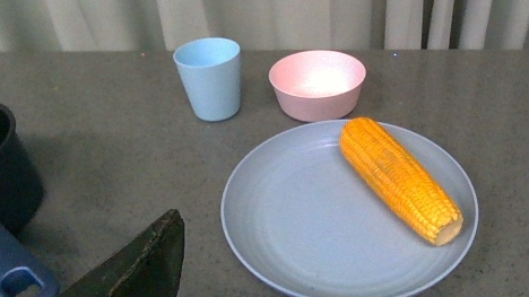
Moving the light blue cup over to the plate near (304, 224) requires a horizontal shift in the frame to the right.
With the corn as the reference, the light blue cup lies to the left in the picture.
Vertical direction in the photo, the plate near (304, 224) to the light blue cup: up.
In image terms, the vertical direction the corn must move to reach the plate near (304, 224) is down.
